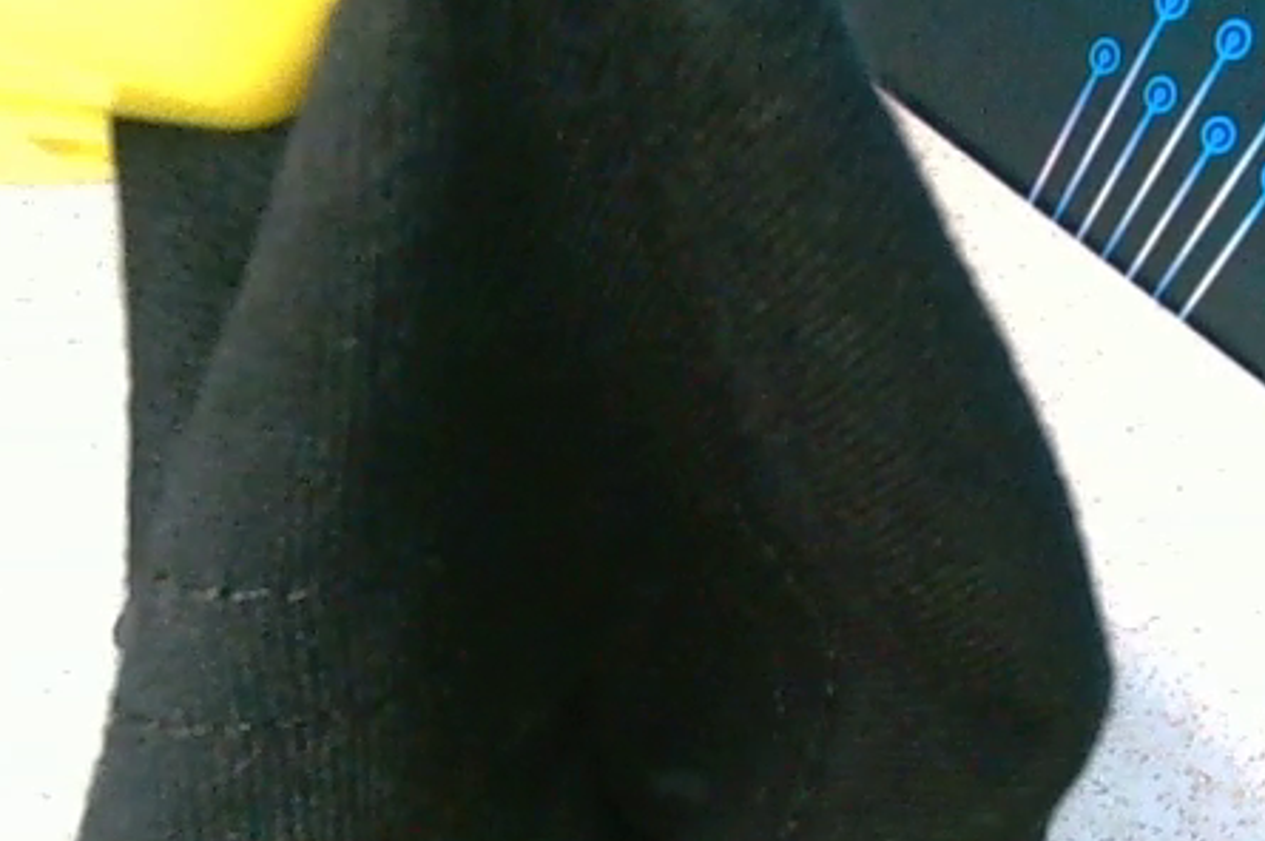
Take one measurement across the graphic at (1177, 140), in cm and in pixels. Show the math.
True size ≈ 9.8 cm
Edge pixels: (1086, 77), (1239, 184)
Size in pixels = √((1239 - 1086)² + (184 - 77)²) = 187 px
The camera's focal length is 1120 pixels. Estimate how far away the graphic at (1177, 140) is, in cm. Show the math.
Distance = focal length · true size / size in pixels = 1120 · 9.8 / 187 = 58.7 cm
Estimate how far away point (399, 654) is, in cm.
6.5
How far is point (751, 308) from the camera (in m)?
0.062
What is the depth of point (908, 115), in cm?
65.9
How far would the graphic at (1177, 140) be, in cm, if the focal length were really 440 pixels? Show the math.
Distance = focal length · true size / size in pixels = 440 · 9.8 / 187 = 23.1 cm
